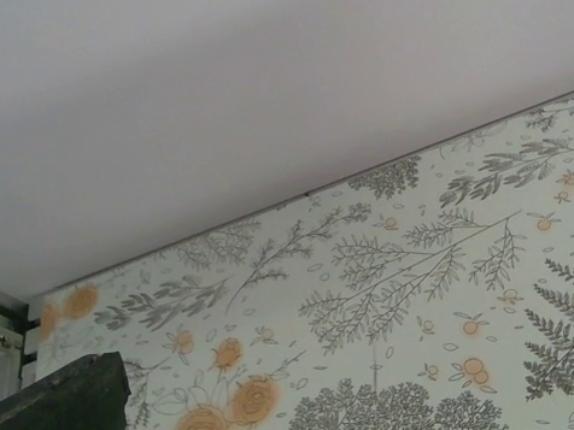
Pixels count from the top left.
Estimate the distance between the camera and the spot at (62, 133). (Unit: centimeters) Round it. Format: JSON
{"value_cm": 35}
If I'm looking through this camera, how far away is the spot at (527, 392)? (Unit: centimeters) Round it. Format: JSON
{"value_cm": 29}
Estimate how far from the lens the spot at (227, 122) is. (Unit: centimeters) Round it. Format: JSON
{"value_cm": 36}
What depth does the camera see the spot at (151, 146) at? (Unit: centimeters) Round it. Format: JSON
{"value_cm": 37}
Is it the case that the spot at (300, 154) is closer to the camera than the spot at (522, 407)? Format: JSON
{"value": false}
